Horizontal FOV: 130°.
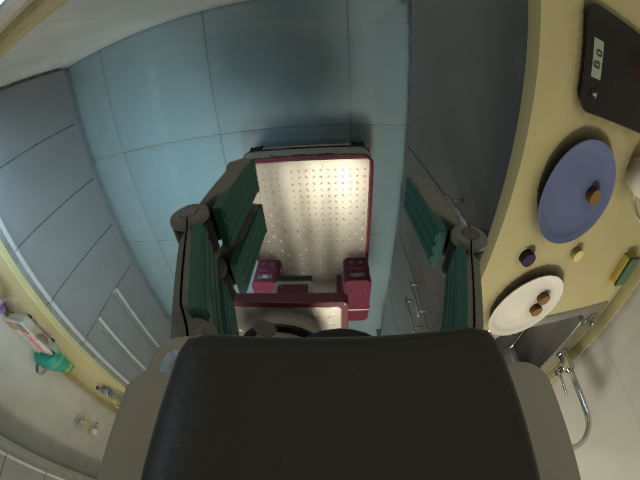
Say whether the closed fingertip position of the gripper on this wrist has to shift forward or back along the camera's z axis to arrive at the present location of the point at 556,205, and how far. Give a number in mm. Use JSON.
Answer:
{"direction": "forward", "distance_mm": 217}

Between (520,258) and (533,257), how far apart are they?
0.026 m

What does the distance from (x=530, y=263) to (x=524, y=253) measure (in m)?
0.026

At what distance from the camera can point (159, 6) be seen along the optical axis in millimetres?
606

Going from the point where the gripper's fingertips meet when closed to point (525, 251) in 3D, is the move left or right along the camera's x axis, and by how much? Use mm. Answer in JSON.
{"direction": "right", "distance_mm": 361}

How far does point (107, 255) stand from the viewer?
132.7 cm

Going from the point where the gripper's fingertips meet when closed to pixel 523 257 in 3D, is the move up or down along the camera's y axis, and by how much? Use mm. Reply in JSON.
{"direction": "down", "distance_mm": 46}

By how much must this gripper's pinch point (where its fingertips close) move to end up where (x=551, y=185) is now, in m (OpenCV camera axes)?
(0.349, -0.068, 0.193)

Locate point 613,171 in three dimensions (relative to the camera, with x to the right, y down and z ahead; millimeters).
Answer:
(504, -118, 284)

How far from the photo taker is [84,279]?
3.687ft

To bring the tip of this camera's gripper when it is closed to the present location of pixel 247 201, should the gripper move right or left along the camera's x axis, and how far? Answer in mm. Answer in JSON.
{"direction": "left", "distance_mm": 39}

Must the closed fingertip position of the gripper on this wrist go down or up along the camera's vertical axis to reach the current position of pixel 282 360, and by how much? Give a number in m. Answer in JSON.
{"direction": "down", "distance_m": 0.025}

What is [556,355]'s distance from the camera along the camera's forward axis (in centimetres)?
69.5

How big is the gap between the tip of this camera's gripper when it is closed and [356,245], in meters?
1.148

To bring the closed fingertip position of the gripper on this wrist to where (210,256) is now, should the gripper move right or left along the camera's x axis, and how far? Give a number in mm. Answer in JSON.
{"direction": "left", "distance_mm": 41}

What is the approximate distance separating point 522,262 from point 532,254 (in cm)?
2.4

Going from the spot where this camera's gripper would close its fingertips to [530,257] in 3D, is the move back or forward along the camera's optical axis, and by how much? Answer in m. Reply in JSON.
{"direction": "forward", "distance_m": 0.272}

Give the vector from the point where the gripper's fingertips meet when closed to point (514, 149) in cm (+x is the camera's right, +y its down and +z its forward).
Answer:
(27.9, -11.8, 19.9)

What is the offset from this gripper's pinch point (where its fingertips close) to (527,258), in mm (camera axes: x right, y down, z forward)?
(362, 48, 273)

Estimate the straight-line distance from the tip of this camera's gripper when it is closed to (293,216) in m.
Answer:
1.059
